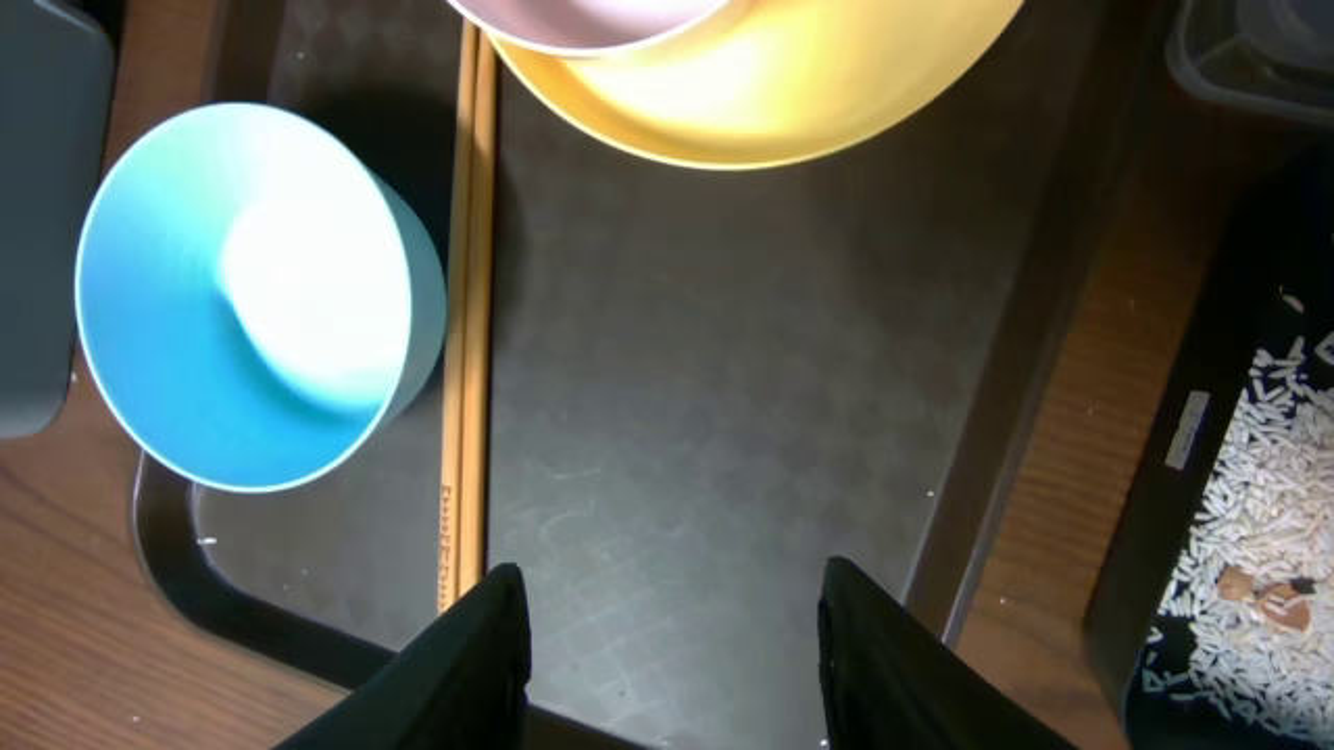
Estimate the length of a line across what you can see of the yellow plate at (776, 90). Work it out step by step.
Real size ≈ 12.8 cm
Edge pixels: (559, 112), (984, 51)
Apparent size = √((984 − 559)² + (112 − 51)²) = 429 px
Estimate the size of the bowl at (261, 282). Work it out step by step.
Real size ≈ 11.5 cm
Edge pixels: (121, 423), (370, 174)
Apparent size = √((370 − 121)² + (423 − 174)²) = 352 px
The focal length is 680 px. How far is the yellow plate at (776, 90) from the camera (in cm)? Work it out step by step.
Depth = focal length × real size ÷ apparent size = 680 × 12.8 ÷ 429 = 20.3 cm
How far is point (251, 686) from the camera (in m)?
0.274
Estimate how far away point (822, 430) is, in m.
0.227
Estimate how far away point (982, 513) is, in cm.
22.0
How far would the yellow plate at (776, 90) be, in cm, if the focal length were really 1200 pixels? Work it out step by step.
Depth = focal length × real size ÷ apparent size = 1200 × 12.8 ÷ 429 = 35.8 cm
